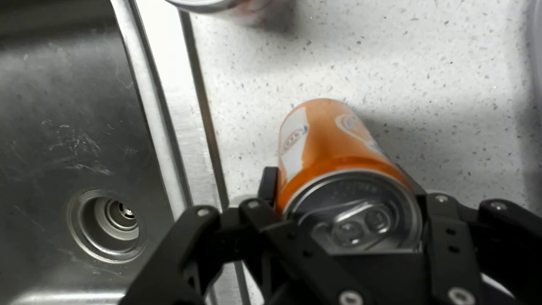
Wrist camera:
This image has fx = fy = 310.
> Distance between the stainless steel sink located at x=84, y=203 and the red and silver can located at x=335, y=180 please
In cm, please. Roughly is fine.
About 43 centimeters
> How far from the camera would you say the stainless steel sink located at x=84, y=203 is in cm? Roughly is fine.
About 43 centimeters
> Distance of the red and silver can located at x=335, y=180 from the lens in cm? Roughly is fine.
About 12 centimeters
